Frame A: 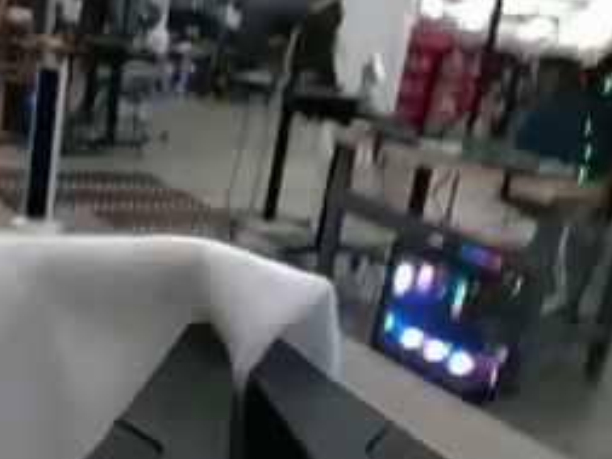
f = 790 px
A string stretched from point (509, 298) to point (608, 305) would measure sixty-four centimetres.
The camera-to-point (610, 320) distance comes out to three hundred forty-two centimetres.
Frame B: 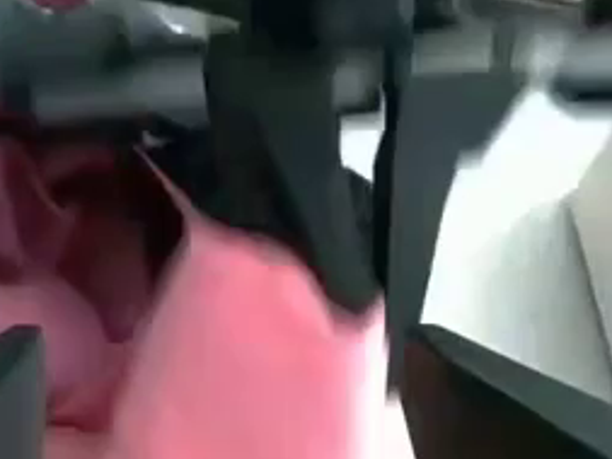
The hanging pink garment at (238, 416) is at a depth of nineteen centimetres.
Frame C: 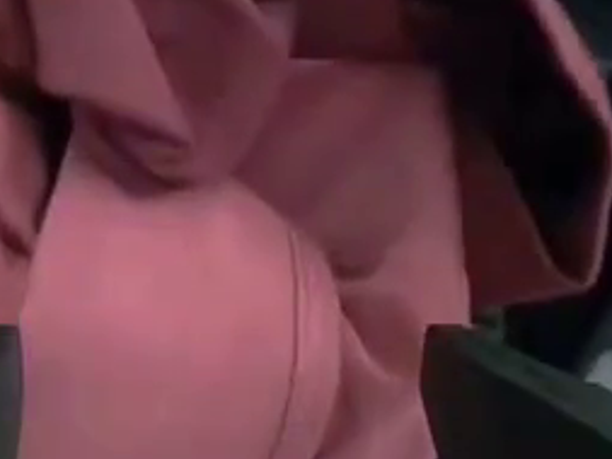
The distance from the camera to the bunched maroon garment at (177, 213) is twelve centimetres.
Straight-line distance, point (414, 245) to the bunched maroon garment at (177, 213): four centimetres.
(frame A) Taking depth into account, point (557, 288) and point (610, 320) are thirty-eight centimetres apart.
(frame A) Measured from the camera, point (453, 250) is three hundred fourteen centimetres away.
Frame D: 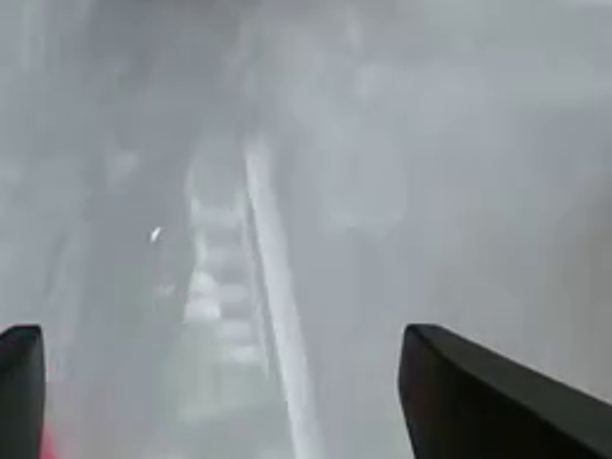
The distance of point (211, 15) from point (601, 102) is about fifteen centimetres.
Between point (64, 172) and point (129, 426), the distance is nine centimetres.
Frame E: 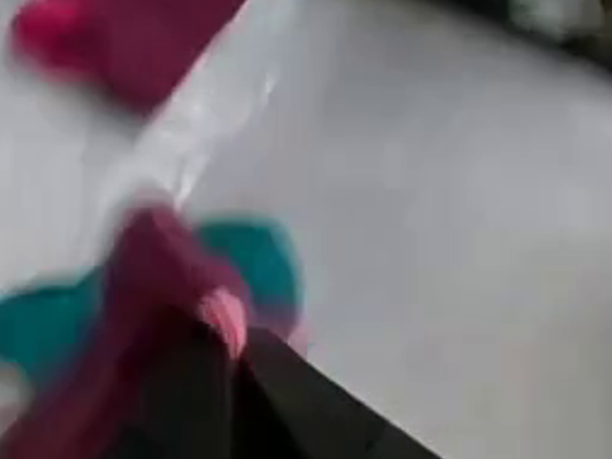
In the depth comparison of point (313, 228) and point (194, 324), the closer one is point (194, 324).
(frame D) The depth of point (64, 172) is twenty-five centimetres.
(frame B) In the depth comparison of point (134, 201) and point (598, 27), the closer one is point (598, 27).
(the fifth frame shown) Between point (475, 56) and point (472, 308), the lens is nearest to point (472, 308).
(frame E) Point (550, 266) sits forty-five centimetres from the camera.
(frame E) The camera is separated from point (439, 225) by forty-two centimetres.
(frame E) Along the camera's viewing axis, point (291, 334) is thirty-six centimetres out.
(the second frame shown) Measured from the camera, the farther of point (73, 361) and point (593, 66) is point (73, 361).
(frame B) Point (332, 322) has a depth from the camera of nineteen centimetres.
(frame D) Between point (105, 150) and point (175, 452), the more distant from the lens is point (105, 150).
